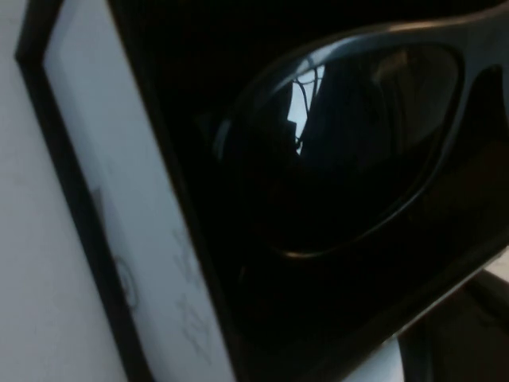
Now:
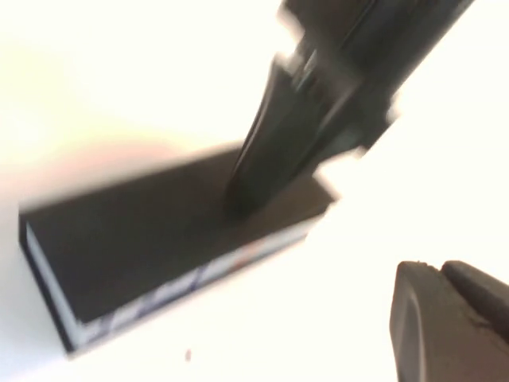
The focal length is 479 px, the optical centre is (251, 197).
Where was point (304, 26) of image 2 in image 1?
out of view
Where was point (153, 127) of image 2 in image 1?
out of view
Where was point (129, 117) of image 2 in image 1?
out of view
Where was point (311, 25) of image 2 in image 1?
out of view
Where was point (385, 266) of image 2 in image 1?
out of view
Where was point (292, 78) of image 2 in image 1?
out of view
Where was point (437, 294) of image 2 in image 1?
on the gripper
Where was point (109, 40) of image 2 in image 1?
out of view
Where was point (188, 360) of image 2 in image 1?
out of view
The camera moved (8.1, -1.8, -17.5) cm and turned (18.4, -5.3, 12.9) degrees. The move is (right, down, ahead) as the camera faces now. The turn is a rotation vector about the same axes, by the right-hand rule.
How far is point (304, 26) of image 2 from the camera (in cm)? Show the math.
Match in image 1: out of view, so can't triangulate
Estimated depth ≈ 19.4 cm
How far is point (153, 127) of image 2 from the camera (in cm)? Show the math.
Match in image 1: out of view, so can't triangulate
Estimated depth ≈ 34.4 cm
